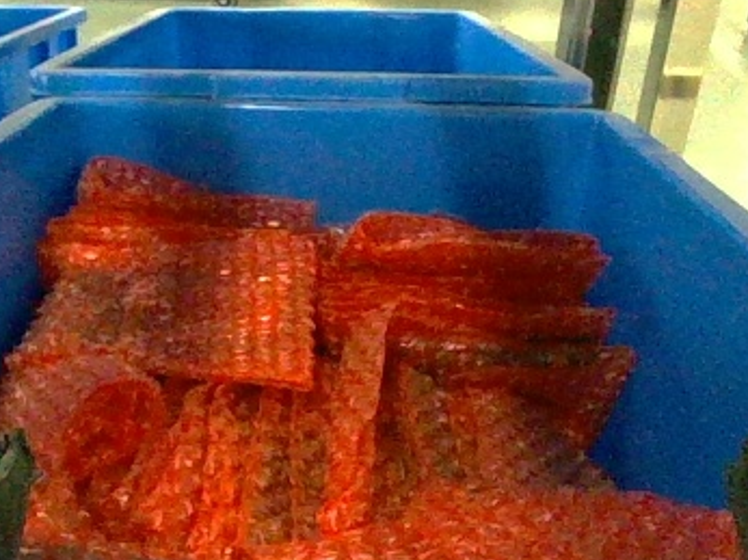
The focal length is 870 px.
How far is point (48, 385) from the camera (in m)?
0.349
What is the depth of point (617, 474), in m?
0.426
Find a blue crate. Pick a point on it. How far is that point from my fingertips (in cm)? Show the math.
Where the fingertips would meet: at (372, 457), depth ~ 10.1 cm
Blue crate: at (184, 52), depth ~ 93.6 cm
Ahead = object depth - fingertip depth = 93.6 - 10.1 = 83.5 cm
Right of the fingertips ~ -12.8 cm
Down from the fingertips ~ -24.8 cm
Distance = sqrt(ahead**2 + right**2 + down**2) = sqrt(83.5**2 + (-12.8)**2 + (-24.8)**2) = 88.0 cm
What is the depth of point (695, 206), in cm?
36.4
